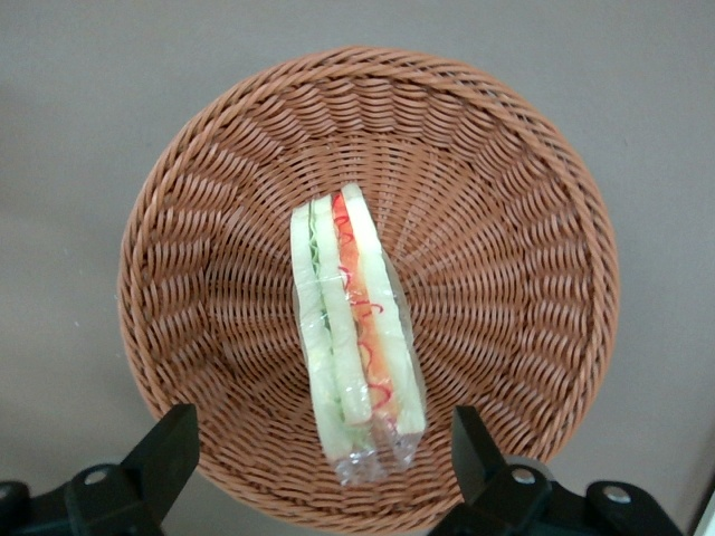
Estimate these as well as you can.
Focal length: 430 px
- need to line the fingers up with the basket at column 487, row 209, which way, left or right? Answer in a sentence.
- To grasp the basket at column 487, row 209, the jaws have to slide right.
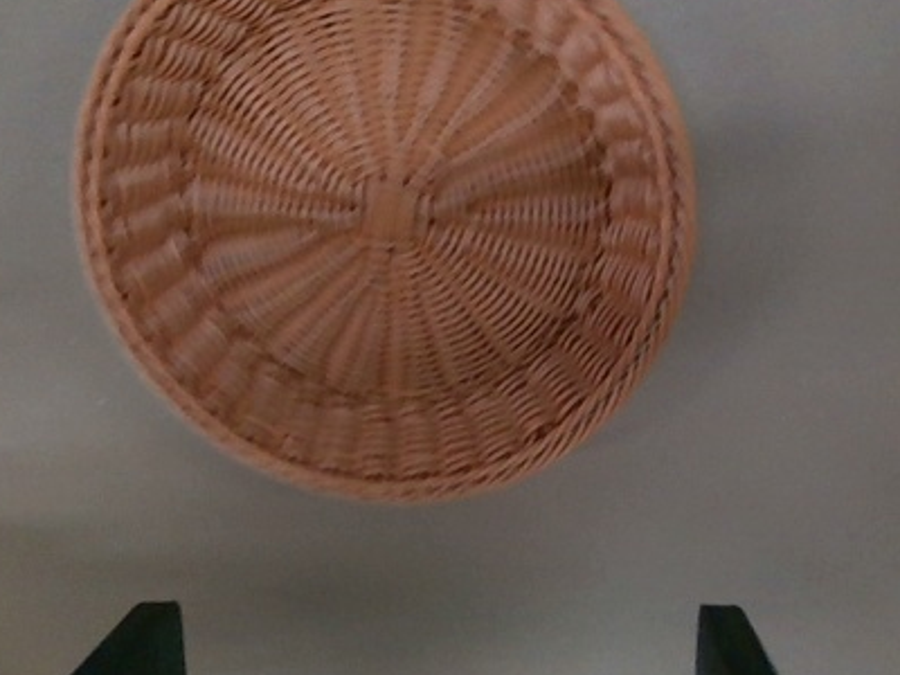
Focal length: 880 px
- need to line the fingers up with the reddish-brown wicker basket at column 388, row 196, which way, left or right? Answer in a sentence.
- To grasp the reddish-brown wicker basket at column 388, row 196, the jaws have to slide left.
